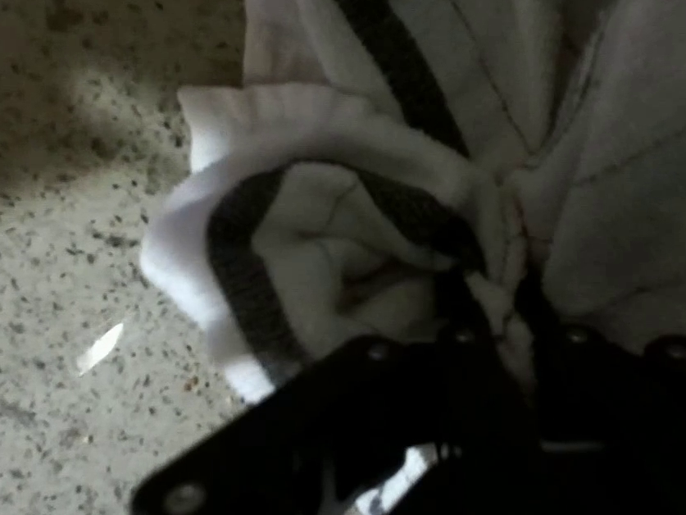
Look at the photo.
- which is deeper pixel [170, 46] or pixel [346, 64]
- Pixel [170, 46].
- Could you tell me how far apart pixel [170, 46] and pixel [229, 211] really are? A rough figure will do.
- Approximately 7 centimeters.
- If I drew a straight line from pixel [217, 342] to pixel [346, 64], how long would it be? A rough figure will do.
- Approximately 7 centimeters.
